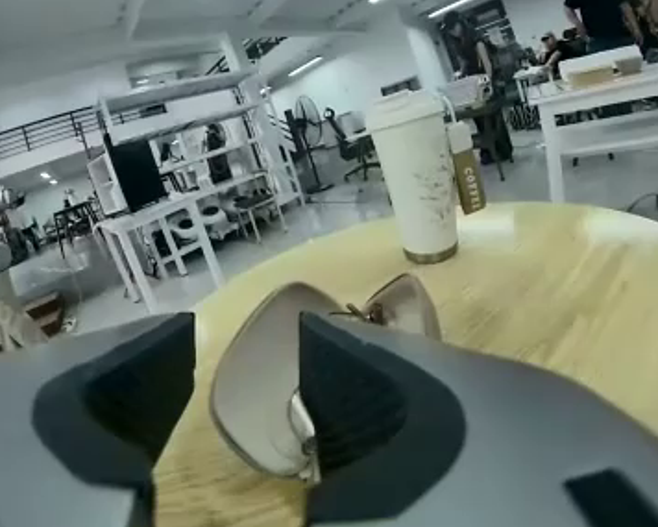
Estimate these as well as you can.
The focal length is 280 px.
1. What margin of depth does pixel [320, 19] have over pixel [206, 392]? Answer in a sentence.
Subtracting the depth of pixel [206, 392] from that of pixel [320, 19] gives 3.41 m.
2. Quick one: pixel [276, 15] or pixel [427, 15], which is farther out from the camera? Answer in a sentence.
Of pixel [427, 15] and pixel [276, 15], the one with the larger depth is pixel [427, 15].
3. Tell me if pixel [322, 161] is nearer to the camera than 2.1 m. Write 1 for yes and 0 for no.
0
4. What's the range from the camera to pixel [263, 45]? Tell me briefly.
The camera is separated from pixel [263, 45] by 3.72 m.
5. Please tell me the depth of pixel [446, 269] as seen from the camera. Tell me briefly.
By my estimate, pixel [446, 269] is 0.33 m from the camera.
6. I'd like to know the distance between pixel [427, 15] and pixel [320, 19]. Tell me briefly.
The Euclidean distance from pixel [427, 15] to pixel [320, 19] measures 2.10 m.
